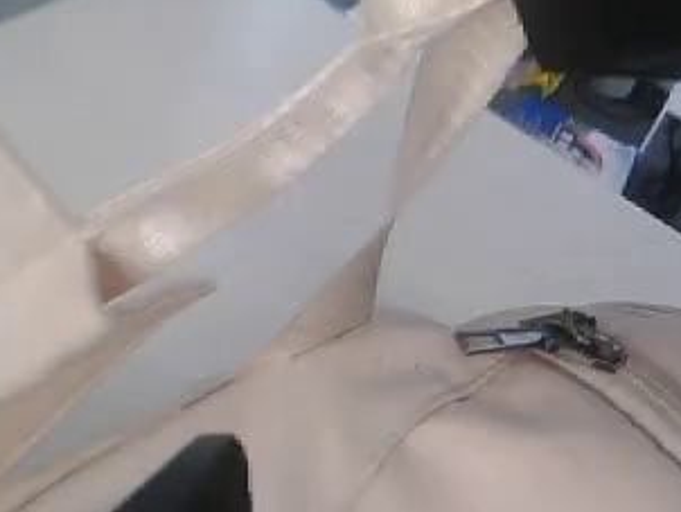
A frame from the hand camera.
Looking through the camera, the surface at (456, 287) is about 0.670 metres away.
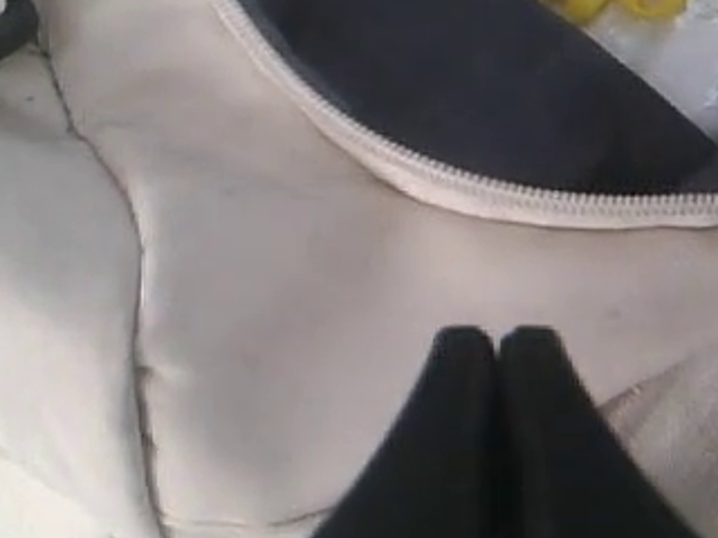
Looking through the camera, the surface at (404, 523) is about 0.082 metres away.
